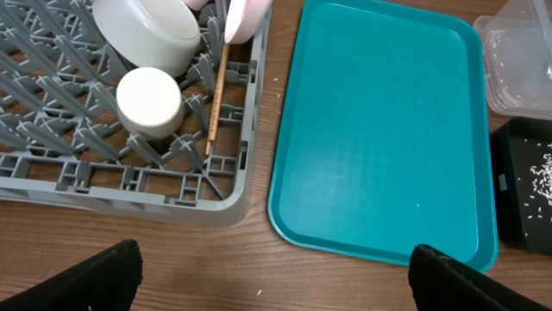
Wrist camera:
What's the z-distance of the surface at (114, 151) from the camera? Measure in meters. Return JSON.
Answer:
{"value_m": 0.325}
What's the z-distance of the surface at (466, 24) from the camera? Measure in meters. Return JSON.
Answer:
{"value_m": 0.468}
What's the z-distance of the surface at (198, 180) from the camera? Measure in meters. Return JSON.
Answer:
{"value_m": 0.342}
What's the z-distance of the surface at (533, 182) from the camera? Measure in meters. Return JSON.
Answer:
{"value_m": 0.405}
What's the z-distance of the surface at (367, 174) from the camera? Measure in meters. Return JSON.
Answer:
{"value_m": 0.382}
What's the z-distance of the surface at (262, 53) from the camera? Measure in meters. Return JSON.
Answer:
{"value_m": 0.339}
